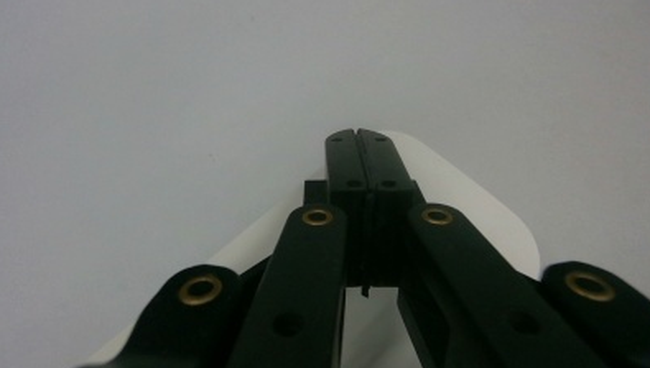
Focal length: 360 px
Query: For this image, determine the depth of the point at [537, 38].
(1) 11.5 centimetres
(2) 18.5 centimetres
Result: (2) 18.5 centimetres
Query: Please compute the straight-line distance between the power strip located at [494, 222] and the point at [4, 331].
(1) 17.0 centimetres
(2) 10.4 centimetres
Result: (1) 17.0 centimetres
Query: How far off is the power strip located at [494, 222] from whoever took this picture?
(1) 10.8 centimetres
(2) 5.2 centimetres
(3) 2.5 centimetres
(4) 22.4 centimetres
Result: (1) 10.8 centimetres
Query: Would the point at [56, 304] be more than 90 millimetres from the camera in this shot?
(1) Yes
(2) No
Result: (1) Yes
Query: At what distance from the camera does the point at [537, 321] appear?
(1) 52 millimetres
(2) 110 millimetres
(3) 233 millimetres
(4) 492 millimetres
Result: (1) 52 millimetres
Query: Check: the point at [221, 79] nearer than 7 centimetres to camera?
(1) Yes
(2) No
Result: (2) No
